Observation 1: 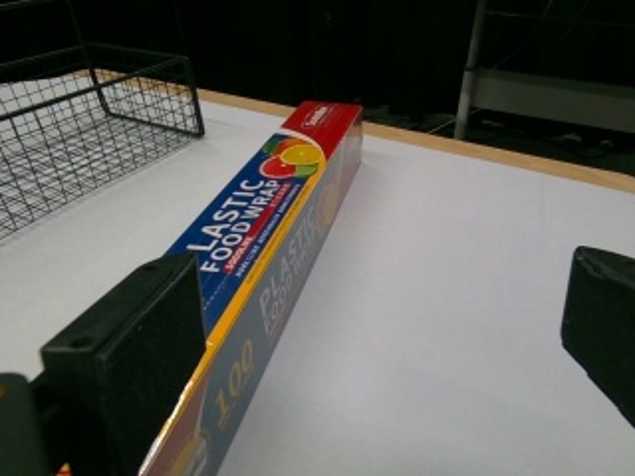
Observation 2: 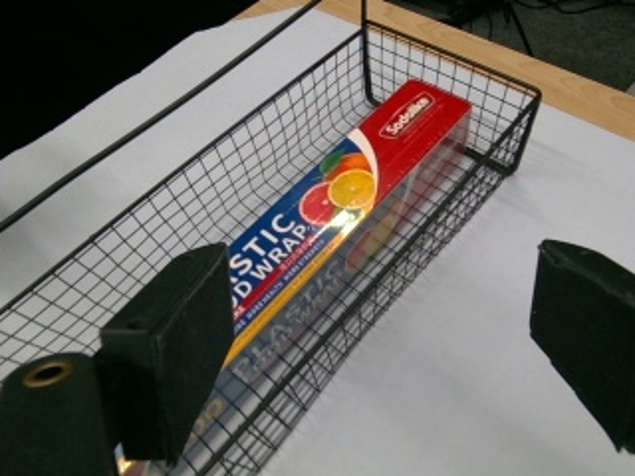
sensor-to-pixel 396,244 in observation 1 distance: 0.301 metres
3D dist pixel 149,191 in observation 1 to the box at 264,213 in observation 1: 0.172 metres
